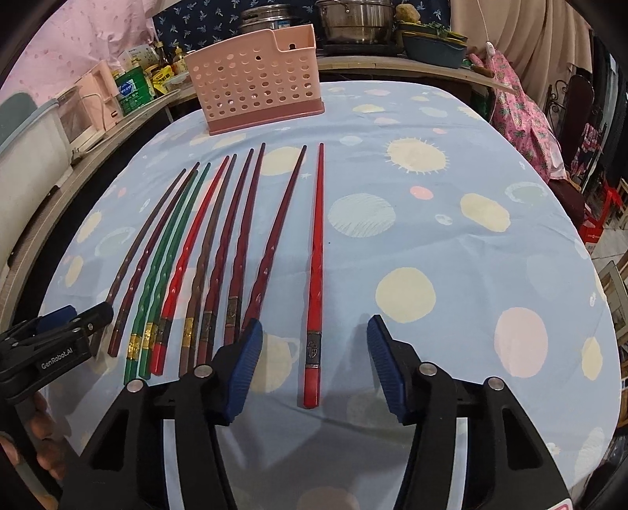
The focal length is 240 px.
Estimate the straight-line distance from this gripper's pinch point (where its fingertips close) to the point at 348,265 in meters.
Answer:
0.045

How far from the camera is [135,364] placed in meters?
0.124

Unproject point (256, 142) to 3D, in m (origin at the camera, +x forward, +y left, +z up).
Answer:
(0.267, 0.073, 0.149)

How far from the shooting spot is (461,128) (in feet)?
0.817

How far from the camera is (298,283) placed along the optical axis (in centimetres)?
14.8

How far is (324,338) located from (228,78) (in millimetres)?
345

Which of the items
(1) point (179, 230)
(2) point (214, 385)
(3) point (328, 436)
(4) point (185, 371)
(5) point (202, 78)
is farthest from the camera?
(5) point (202, 78)

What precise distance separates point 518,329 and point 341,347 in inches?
4.36

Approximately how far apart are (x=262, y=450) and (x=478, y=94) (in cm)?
104.0

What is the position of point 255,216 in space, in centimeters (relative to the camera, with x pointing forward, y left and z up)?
(18.8, 4.8, 3.7)

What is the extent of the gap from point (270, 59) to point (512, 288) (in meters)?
0.361

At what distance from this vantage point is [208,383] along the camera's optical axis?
0.069 metres

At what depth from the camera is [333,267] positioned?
0.150 m

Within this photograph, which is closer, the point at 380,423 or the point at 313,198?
the point at 380,423

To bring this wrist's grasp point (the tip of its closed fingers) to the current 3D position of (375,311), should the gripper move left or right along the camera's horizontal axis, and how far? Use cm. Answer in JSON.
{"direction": "right", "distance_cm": 3.2}

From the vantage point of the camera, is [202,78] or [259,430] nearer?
[259,430]

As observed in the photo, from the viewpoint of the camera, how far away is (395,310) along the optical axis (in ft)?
0.420

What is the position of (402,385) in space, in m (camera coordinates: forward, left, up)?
(0.071, -0.029, -0.041)

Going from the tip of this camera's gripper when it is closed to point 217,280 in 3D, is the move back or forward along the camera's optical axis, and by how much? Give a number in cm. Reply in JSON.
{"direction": "forward", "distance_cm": 2.4}

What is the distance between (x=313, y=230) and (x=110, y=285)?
0.659ft

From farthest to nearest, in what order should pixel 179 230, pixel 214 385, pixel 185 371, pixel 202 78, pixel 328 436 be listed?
1. pixel 202 78
2. pixel 179 230
3. pixel 185 371
4. pixel 328 436
5. pixel 214 385

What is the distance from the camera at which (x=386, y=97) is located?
334mm

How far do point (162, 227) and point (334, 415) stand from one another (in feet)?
0.713

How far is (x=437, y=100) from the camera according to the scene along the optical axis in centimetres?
32.5

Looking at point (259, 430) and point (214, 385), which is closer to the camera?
point (214, 385)

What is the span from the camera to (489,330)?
110 mm

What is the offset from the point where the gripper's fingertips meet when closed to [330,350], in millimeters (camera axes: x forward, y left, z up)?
(-8, -7, -9)
